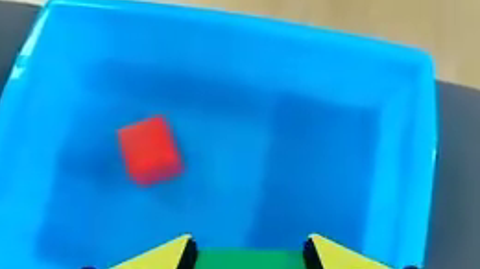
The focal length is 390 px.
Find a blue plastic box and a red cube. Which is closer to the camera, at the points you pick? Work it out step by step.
Blue plastic box: at (303, 124), depth ~ 24.8 cm
Red cube: at (150, 155), depth ~ 21.1 cm
Depths: 21.1 < 24.8
Closer to the camera: red cube
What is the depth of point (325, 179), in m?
0.235
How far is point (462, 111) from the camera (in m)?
0.252
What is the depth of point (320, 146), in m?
0.242
